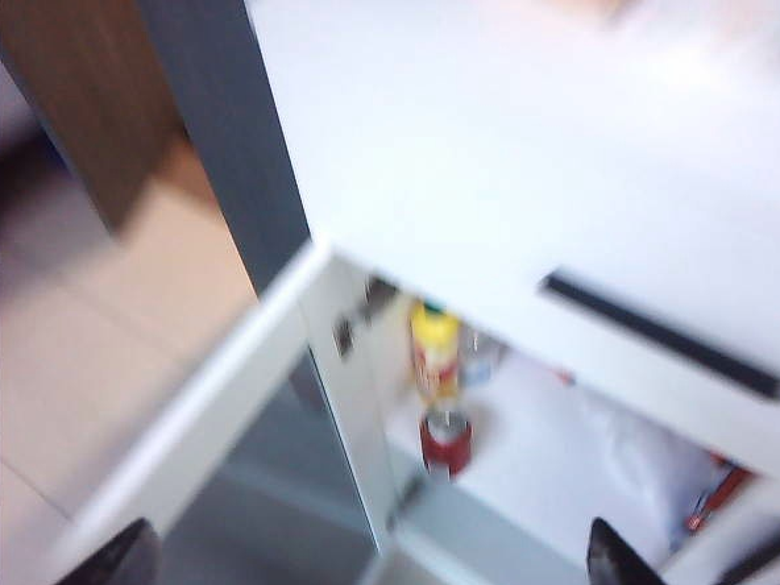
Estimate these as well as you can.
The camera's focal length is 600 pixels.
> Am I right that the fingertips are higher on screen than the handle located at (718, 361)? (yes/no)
No.
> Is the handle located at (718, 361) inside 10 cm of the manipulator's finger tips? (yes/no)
No.
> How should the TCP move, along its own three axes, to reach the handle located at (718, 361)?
16.7 cm to the right, 11.4 cm down, 21.0 cm forward.
